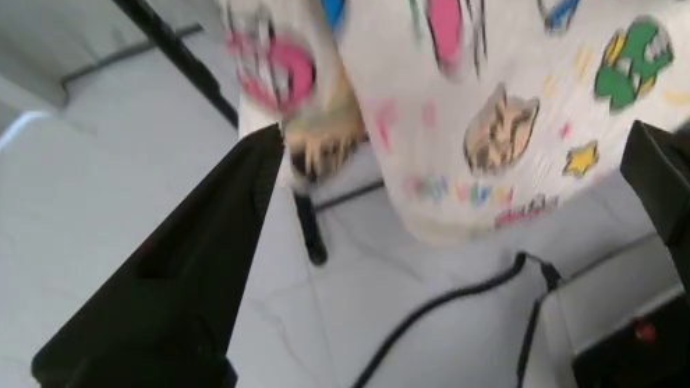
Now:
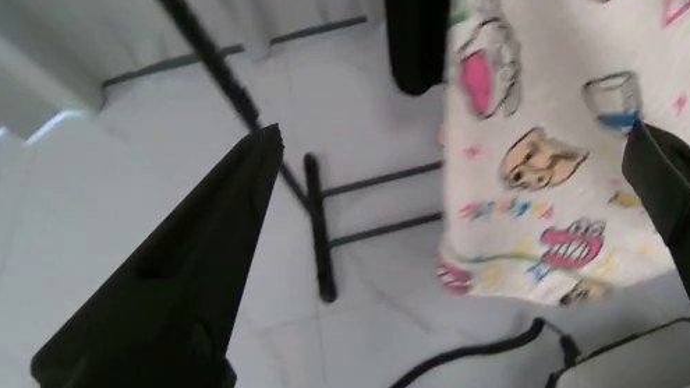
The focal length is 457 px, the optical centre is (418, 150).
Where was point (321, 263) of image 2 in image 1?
[308, 229]
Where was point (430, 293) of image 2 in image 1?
[416, 244]
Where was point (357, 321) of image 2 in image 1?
[349, 279]
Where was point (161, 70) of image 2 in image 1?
[119, 60]
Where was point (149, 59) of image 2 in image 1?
[106, 49]
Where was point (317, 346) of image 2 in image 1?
[313, 307]
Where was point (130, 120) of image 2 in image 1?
[97, 114]
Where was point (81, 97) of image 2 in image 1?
[42, 96]
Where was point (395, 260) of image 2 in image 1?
[379, 216]
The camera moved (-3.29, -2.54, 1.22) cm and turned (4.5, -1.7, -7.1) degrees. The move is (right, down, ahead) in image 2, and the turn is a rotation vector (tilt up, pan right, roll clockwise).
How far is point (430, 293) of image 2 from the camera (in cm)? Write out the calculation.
Same point in image 1: (416, 244)
Lens distortion: small
Corrected for the turn = (416, 244) rotated by (-4.5, 1.7, 7.1) degrees = (416, 282)
Shift in x = 416 − 430 = -14 px
Pixels from centre = 416 − 418 = -2 px
Depth = (focal length × move right − pixels from centre × move ahead) ÷ shift = (457 × (-3.29) − (-2) × 1.22) ÷ (-14) = (-1503.53 − (-2.44)) ÷ (-14) = -1501.09 ÷ (-14) = 107.2 cm
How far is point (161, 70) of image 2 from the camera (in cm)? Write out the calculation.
Same point in image 1: (119, 60)
Lens distortion: small
Corrected for the turn = (119, 60) rotated by (-4.5, 1.7, 7.1) degrees = (153, 64)
Shift in x = 153 − 161 = -8 px, too small to triangulate
Depth ≈ 150.3 cm
